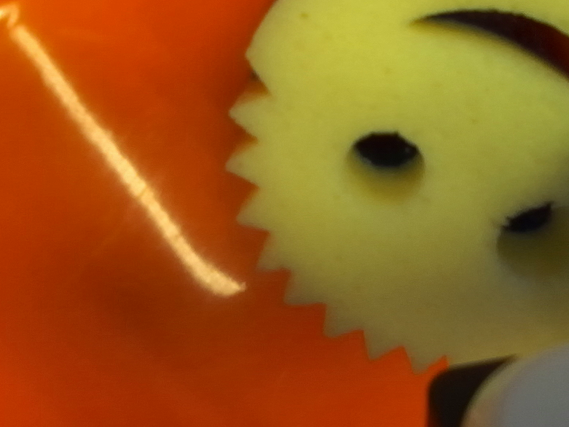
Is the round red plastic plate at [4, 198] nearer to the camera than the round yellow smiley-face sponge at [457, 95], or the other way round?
round yellow smiley-face sponge
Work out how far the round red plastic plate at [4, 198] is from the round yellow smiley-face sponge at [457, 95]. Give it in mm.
115
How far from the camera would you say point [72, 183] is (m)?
0.196
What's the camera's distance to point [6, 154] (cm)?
19.3
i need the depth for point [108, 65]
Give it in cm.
18.5
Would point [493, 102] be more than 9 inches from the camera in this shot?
No.
